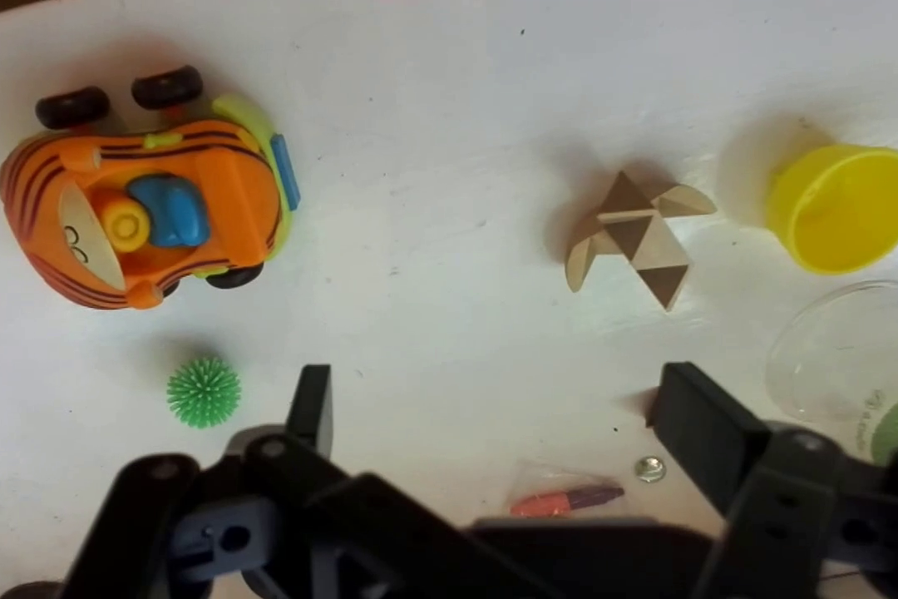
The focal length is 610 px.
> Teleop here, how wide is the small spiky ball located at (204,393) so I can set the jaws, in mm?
38 mm
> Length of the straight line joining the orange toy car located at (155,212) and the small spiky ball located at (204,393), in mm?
111 mm
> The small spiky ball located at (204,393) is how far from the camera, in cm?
32.3 cm
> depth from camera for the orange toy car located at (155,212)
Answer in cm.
25.3 cm
